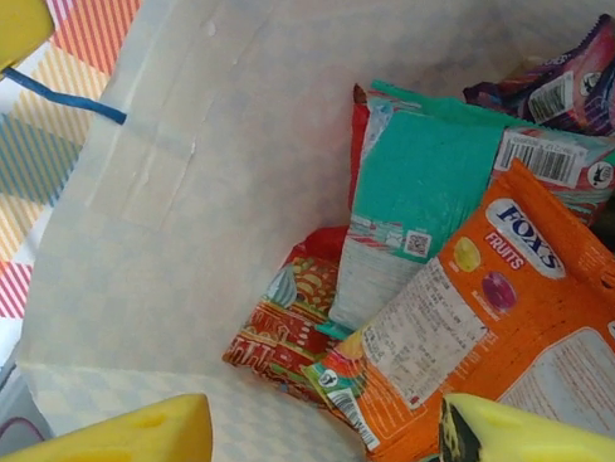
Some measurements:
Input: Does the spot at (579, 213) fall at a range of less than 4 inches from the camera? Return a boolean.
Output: False
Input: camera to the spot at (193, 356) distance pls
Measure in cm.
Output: About 26.7 centimeters.
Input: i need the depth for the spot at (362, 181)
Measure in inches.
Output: Maybe 10.5 inches.
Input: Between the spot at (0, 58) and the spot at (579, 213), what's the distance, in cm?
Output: ~23.6 centimeters
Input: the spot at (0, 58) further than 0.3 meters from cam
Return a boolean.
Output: False
